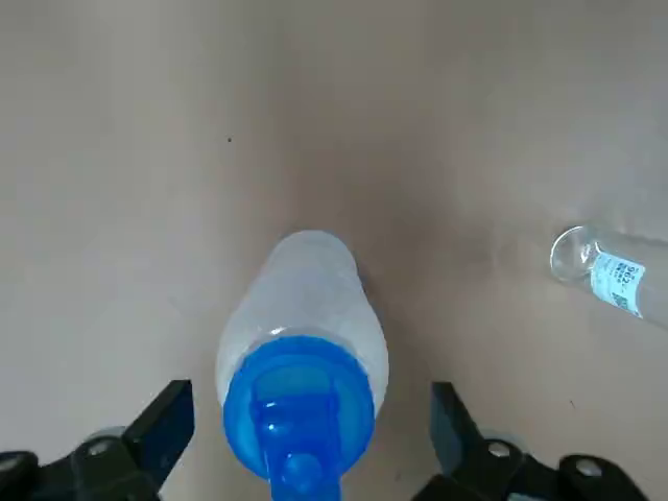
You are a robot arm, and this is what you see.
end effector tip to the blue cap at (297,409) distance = 0.031 metres
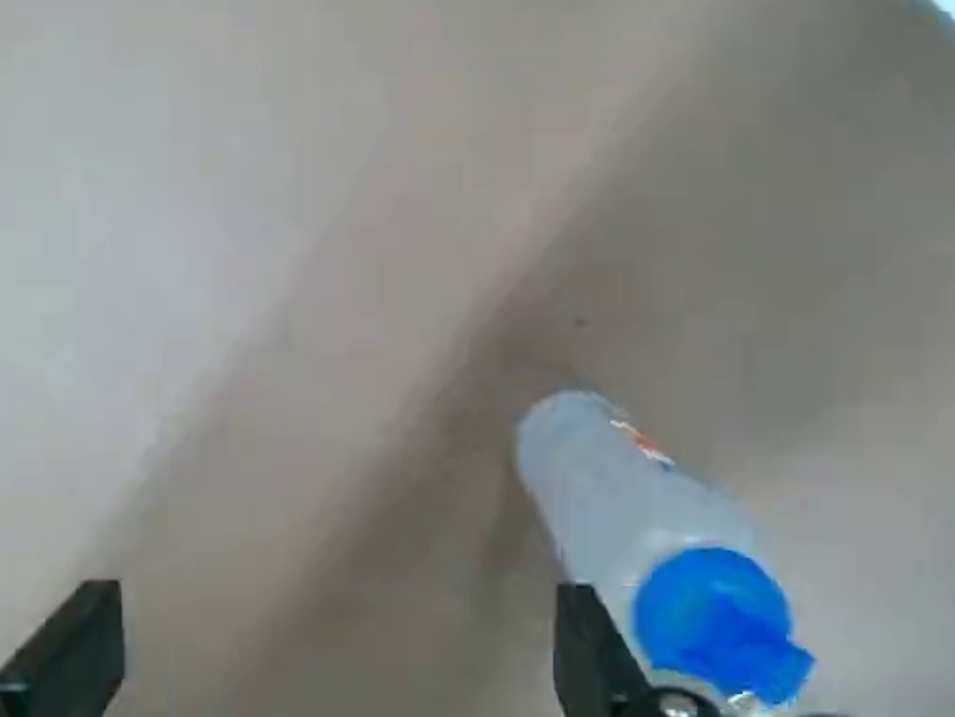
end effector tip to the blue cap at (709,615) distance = 0.193 metres
